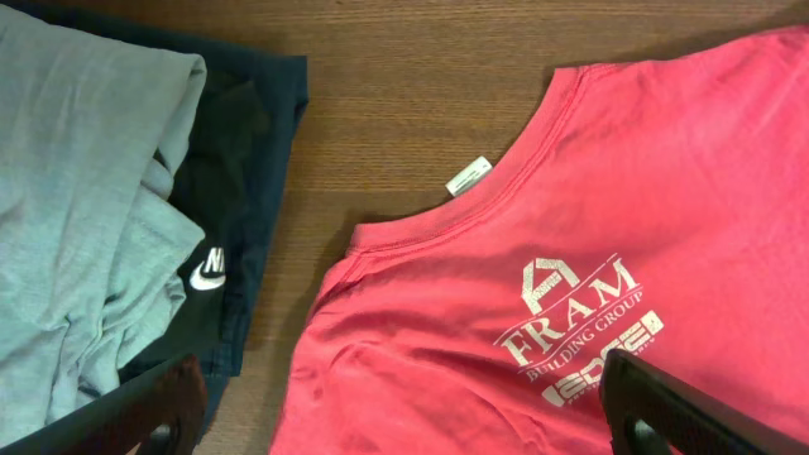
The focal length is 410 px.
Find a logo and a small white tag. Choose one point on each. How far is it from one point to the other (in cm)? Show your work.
Logo: at (204, 283), depth ≈ 23.6 cm
Small white tag: at (475, 171), depth ≈ 28.4 cm
Difference in the image plane ≈ 17.9 cm
Depth difference = 28.4 - 23.6 = 4.8 cm
Total distance = √(difference in the image plane² + depth difference²) = √(17.9² + 4.8²) = 18.5 cm
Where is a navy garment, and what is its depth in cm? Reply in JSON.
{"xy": [276, 73], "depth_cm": 24.1}
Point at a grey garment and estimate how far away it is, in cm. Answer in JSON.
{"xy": [99, 95], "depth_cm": 19.5}
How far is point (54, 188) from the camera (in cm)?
19.3
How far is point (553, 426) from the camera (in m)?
0.276
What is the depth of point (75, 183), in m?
0.193
